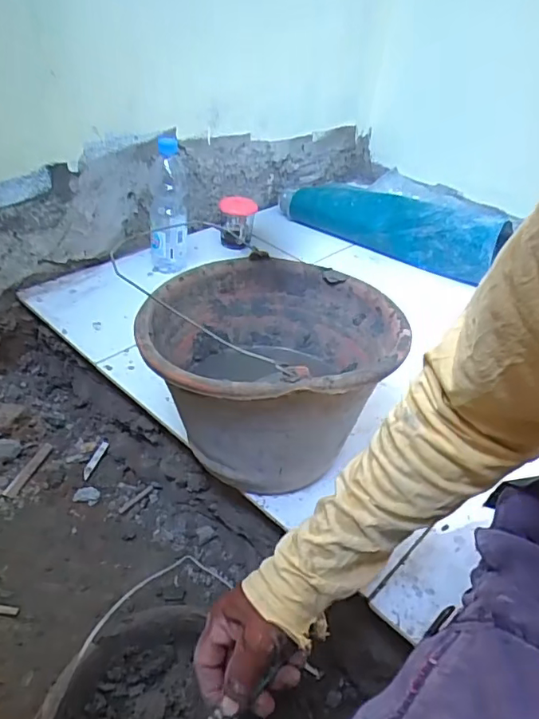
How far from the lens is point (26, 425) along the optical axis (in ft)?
2.92

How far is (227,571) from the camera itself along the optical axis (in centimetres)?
73.3

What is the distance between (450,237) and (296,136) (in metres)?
0.49

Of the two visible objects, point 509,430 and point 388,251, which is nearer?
point 509,430

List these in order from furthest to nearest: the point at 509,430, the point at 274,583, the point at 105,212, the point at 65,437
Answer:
the point at 105,212, the point at 65,437, the point at 274,583, the point at 509,430

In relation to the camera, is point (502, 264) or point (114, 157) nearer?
point (502, 264)

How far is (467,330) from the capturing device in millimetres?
321

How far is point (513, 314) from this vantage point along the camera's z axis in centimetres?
27.5

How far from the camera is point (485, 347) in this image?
305 millimetres

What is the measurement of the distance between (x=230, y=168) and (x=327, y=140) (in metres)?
0.34

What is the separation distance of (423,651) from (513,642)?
0.149 feet

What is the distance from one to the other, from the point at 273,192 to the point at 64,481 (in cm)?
87.4

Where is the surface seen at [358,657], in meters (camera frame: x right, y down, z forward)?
(0.106, 0.355, 0.630)

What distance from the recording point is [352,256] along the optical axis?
1184 mm

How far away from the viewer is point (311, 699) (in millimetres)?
645

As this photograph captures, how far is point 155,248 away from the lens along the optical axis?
0.99 m

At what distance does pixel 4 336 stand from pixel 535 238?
0.92 metres

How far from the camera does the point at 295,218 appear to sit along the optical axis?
123.9 centimetres

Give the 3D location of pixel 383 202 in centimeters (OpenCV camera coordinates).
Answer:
(24.3, -33.5, 112.9)

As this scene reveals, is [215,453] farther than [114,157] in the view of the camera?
No

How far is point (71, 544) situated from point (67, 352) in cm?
30.8

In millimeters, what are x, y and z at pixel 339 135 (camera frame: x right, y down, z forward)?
(184, -590, 1393)

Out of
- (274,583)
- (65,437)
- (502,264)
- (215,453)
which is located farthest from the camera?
(65,437)
